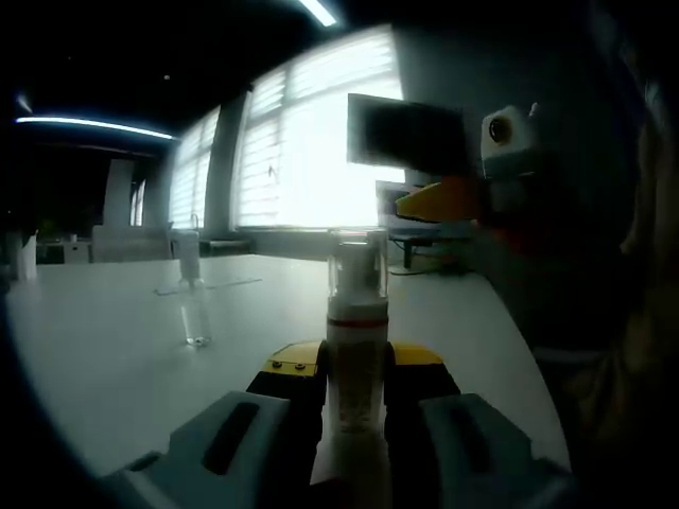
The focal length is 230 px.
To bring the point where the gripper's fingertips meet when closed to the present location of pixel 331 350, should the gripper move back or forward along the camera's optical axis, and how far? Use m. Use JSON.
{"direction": "back", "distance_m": 0.033}

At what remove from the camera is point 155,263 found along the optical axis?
2.215ft

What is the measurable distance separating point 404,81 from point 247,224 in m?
1.759

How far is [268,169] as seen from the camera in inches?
71.00

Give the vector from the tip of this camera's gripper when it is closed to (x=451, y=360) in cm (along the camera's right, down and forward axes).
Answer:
(10.5, 6.2, 5.9)

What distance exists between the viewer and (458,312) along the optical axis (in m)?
0.322

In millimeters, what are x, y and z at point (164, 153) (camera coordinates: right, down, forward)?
(-3790, -1933, 3206)

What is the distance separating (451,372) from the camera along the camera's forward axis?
0.161 m

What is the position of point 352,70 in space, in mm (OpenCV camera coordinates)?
(45, -1436, 1423)

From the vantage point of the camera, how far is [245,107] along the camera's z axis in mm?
2022

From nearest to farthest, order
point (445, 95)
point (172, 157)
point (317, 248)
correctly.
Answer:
point (445, 95)
point (317, 248)
point (172, 157)

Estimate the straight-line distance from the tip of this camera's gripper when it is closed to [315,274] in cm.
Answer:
58.0

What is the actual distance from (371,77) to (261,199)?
1.370 meters

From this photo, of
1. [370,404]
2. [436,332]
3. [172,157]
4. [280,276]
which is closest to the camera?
[370,404]

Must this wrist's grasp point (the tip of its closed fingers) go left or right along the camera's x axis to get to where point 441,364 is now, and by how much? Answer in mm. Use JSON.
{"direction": "right", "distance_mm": 43}

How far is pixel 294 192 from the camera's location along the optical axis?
166.3cm

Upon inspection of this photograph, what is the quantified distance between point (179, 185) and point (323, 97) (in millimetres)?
2878

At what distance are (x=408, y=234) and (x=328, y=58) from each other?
6.021 feet

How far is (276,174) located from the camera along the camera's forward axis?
1759 millimetres

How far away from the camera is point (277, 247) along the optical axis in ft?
5.674

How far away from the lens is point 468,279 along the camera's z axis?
1.925 feet

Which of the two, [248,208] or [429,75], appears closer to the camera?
[429,75]

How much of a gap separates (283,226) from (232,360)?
1.561 m

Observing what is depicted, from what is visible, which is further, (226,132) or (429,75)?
(226,132)

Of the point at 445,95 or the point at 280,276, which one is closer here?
the point at 280,276

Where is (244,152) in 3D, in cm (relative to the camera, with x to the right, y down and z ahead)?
(-105.3, -96.5, 199.0)

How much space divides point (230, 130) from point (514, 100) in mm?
2727
